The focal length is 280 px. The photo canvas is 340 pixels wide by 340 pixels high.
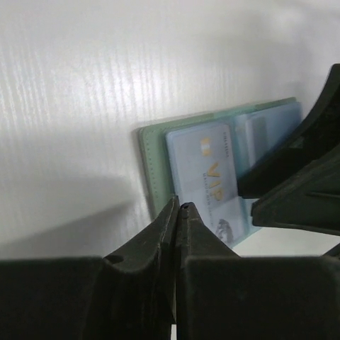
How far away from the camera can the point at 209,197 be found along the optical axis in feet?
0.62

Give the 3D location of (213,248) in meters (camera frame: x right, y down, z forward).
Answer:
(0.013, 0.024, 0.082)

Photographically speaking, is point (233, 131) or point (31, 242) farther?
point (233, 131)

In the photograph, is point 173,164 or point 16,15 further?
point 173,164

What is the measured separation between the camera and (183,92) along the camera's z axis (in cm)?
17.9

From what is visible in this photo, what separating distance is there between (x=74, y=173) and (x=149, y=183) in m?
0.04

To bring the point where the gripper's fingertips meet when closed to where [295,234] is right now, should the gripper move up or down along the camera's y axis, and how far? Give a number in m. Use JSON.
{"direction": "down", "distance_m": 0.045}

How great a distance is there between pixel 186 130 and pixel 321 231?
0.345 ft

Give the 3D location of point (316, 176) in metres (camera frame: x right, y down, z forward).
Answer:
(0.085, 0.004, 0.153)

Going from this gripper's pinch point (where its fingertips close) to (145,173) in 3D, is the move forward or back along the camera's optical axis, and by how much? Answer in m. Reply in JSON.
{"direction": "forward", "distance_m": 0.020}

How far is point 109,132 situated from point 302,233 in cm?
22.5

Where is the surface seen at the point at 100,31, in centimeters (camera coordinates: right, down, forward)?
(-3.6, -7.2, 14.8)

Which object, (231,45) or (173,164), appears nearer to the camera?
(173,164)

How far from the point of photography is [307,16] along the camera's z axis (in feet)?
0.82

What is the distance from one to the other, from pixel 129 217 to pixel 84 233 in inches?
1.03

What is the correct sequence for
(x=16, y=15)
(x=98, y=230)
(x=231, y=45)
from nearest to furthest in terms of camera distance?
(x=16, y=15) < (x=98, y=230) < (x=231, y=45)

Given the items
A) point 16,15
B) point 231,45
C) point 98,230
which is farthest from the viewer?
point 231,45

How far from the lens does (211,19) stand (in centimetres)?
18.8

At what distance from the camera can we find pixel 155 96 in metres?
0.17

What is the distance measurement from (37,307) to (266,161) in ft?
0.63

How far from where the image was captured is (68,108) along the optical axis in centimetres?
14.2

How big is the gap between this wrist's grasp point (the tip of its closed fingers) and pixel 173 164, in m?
0.03

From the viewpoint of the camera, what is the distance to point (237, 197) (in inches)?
8.13

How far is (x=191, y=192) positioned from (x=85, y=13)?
116 millimetres

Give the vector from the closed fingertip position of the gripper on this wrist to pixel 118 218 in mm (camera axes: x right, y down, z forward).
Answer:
(-36, 7, 12)

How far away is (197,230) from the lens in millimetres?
99

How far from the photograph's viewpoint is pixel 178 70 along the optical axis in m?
0.18
